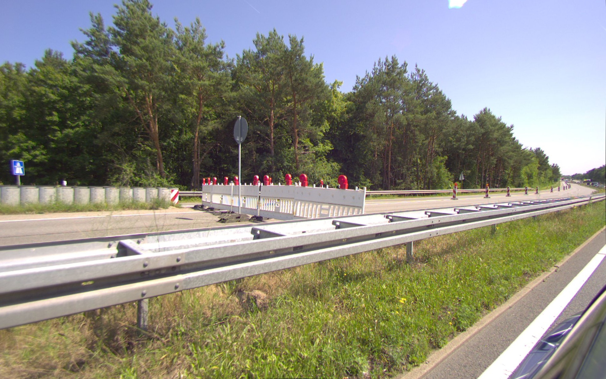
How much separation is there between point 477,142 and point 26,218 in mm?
63109

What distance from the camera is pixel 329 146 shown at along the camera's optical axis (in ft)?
121

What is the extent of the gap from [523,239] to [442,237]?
2094 millimetres

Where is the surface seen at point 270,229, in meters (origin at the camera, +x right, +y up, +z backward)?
(-0.68, -1.01, -7.52)

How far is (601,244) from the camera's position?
8.25 meters

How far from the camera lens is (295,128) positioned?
30329 mm

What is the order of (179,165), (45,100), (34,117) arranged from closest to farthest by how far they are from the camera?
1. (45,100)
2. (34,117)
3. (179,165)

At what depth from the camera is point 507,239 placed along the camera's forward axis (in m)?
6.80

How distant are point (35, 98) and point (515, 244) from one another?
37.3m

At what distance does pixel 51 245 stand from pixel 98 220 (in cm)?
378

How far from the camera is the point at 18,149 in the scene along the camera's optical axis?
88.1ft

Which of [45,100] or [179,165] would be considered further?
[179,165]

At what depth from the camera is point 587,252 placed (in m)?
7.17

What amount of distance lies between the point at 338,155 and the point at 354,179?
3928 millimetres

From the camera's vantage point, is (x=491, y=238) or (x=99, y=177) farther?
(x=99, y=177)

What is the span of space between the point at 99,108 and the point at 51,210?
15780 mm

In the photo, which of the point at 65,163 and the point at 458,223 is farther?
the point at 65,163

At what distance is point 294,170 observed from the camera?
31.8 m

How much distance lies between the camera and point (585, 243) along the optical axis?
8.08 metres

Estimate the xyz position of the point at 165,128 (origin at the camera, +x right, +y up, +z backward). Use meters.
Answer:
(-13.69, 5.67, -32.07)

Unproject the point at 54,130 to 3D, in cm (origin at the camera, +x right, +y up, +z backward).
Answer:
(-2156, 466, -2767)

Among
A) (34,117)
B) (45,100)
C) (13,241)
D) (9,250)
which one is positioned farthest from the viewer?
(34,117)

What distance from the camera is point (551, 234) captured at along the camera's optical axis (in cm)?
793
